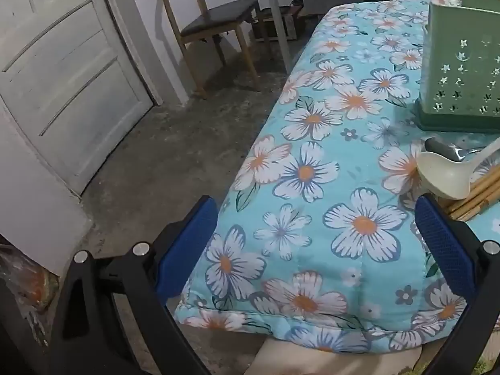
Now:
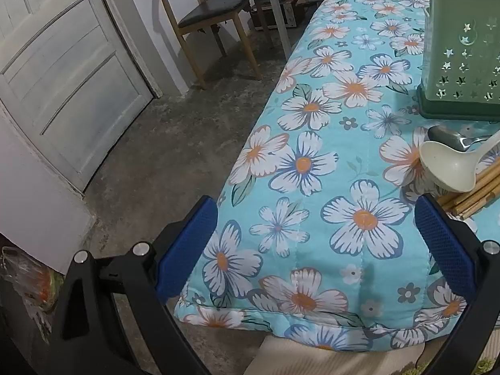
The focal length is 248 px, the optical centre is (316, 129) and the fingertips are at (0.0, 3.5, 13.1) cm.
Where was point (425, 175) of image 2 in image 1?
[422, 184]
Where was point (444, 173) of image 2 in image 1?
[440, 182]
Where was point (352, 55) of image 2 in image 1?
[353, 69]
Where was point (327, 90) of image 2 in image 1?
[328, 103]
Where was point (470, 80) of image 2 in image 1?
[465, 94]
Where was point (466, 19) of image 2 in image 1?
[462, 36]
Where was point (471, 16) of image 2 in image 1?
[467, 33]
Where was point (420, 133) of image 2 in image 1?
[418, 145]
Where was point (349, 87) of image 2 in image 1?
[350, 100]
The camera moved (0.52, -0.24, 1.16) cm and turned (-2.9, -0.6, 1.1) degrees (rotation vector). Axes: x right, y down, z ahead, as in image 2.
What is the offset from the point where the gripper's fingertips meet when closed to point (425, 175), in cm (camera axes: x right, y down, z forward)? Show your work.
Match in image 1: (422, 184)
Lens distortion: too large to triangulate
Depth ~ 20.4 cm
Right of the camera ~ 9.7 cm
Down from the camera ~ 4.2 cm
Offset = (right, down, depth) - fingertips = (9.7, 4.2, 20.4) - (0.0, 3.5, 13.1) = (9.7, 0.7, 7.3) cm
Is that point where the fingertips would close? no
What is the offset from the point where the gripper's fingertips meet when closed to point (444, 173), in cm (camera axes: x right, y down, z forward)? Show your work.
Match in image 1: (440, 182)
Lens distortion: too large to triangulate
Depth ~ 18.1 cm
Right of the camera ~ 10.4 cm
Down from the camera ~ 3.6 cm
Offset = (right, down, depth) - fingertips = (10.4, 3.6, 18.1) - (0.0, 3.5, 13.1) = (10.4, 0.1, 5.0) cm
Is that point where the fingertips would close? no
